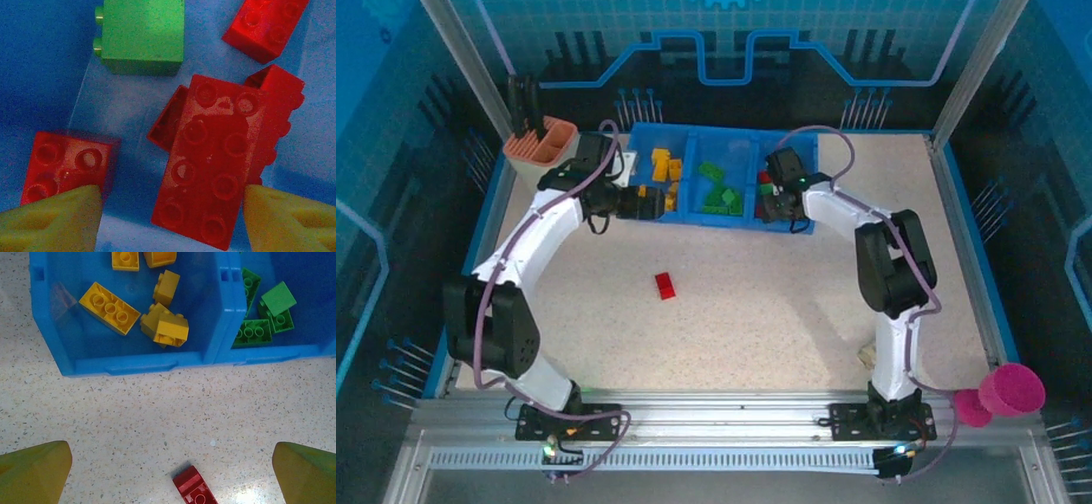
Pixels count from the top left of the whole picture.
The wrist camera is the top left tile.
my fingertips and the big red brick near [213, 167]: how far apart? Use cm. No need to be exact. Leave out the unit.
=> 2
